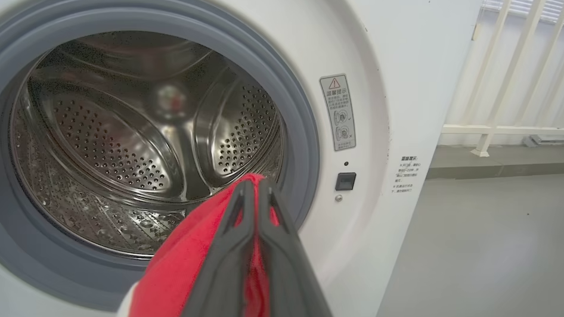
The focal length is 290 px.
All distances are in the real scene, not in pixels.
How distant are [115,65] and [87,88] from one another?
0.183ft

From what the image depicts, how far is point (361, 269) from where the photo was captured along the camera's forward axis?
374mm

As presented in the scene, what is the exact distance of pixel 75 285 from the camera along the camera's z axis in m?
0.288

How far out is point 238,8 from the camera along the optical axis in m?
0.232

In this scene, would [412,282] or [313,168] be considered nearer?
[313,168]

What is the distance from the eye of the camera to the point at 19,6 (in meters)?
0.188

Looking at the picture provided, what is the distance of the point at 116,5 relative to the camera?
21.1cm

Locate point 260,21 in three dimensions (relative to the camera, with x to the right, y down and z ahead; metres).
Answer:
(-0.018, -0.113, 0.238)

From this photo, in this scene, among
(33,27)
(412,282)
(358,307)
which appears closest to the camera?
(33,27)

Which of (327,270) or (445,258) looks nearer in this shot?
(327,270)

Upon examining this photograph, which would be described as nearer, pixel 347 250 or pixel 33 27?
pixel 33 27

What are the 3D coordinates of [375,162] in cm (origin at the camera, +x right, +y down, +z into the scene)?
(9.9, 0.5, 31.8)

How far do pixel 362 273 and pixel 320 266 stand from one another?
5.8 cm

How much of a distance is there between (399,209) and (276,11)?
0.830 ft

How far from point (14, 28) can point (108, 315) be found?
0.954ft

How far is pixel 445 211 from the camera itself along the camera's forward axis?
4.032ft

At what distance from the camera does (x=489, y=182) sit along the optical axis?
1.476 m

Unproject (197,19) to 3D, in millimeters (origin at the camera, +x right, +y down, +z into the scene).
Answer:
(-67, -110, 225)

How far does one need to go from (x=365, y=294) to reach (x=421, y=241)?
76.2cm

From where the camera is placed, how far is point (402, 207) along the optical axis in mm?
346

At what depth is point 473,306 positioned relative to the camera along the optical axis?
0.821m

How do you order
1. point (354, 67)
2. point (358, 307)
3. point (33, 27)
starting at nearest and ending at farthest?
point (33, 27), point (354, 67), point (358, 307)

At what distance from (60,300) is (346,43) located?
0.384 meters
